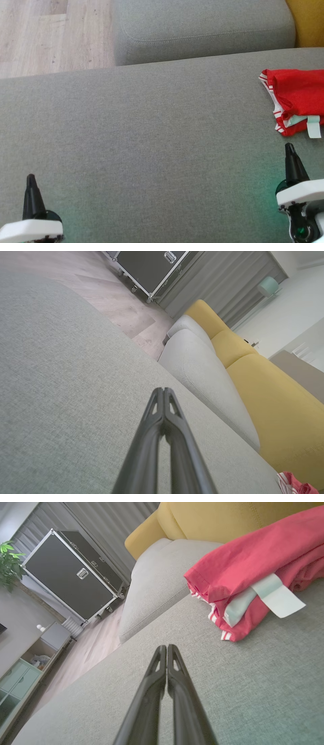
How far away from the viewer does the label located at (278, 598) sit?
About 0.17 m from the camera.
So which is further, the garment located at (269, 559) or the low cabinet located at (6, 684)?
The low cabinet is further away.
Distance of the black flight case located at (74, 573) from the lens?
It's about 2.44 m away.
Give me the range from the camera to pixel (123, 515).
It's about 3.15 m away.
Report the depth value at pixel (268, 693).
0.13 m.
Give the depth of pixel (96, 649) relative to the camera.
Somewhere near 1.90 m.
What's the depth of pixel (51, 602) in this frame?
Maybe 3.35 m.
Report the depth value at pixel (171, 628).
Roughly 0.32 m from the viewpoint.
